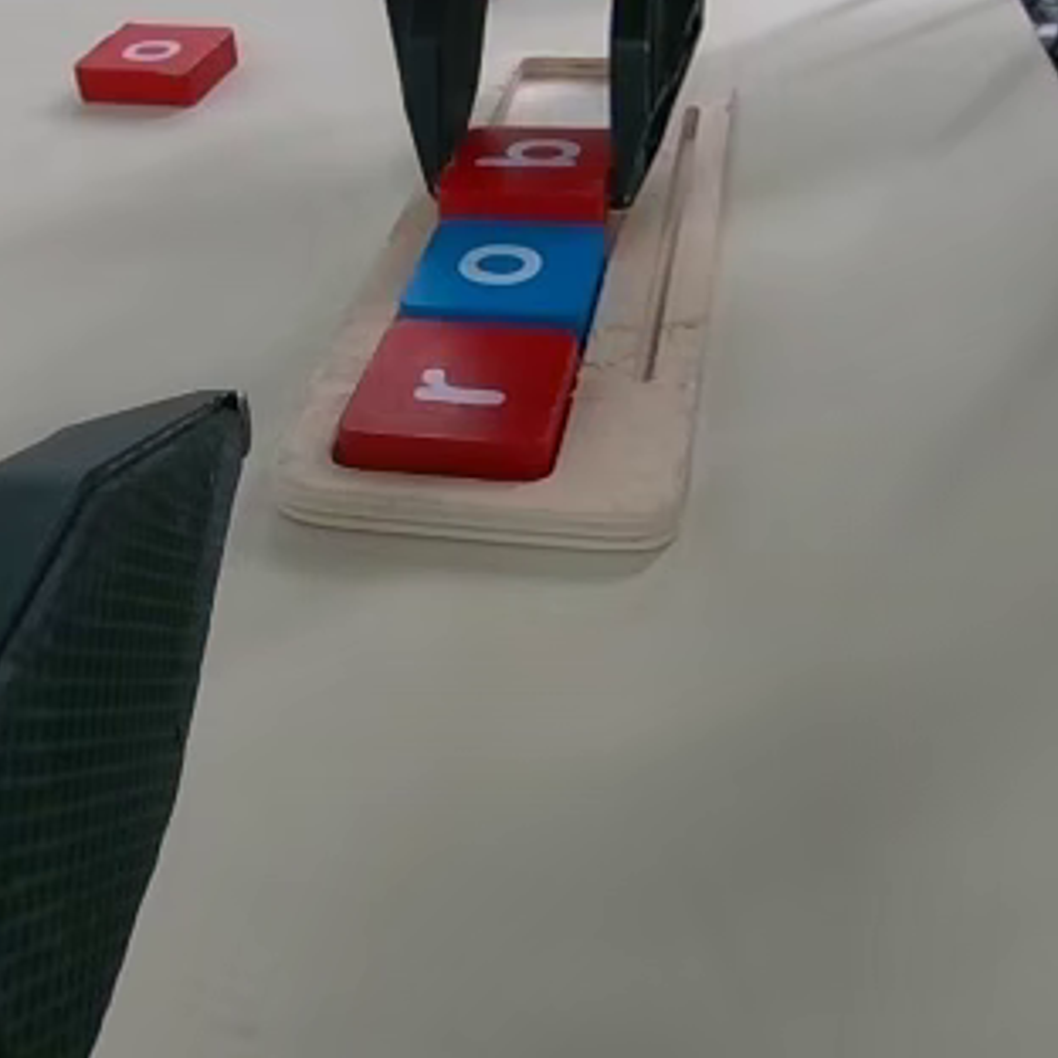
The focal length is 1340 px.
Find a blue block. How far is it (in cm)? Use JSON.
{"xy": [510, 272], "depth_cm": 22.1}
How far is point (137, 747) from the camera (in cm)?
7.9
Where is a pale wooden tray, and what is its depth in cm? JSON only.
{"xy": [615, 493], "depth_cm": 17.9}
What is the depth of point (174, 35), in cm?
32.8
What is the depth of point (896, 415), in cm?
20.5
